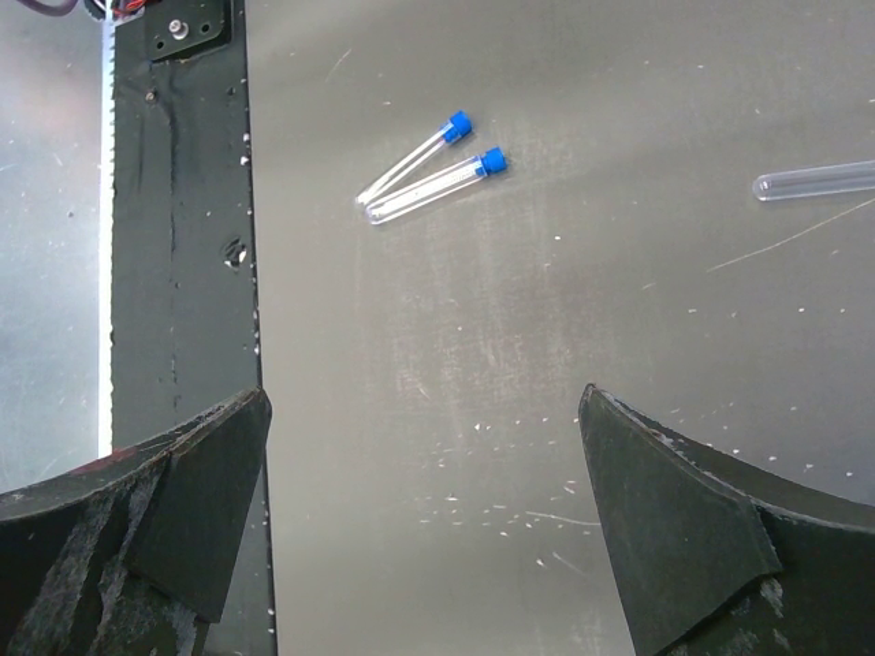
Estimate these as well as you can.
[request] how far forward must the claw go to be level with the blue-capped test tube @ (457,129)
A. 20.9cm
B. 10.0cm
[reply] A.
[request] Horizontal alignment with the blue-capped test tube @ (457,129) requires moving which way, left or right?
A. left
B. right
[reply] B.
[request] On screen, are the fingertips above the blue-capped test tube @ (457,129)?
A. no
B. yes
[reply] A.
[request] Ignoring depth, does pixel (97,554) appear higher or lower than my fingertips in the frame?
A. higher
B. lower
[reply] B.
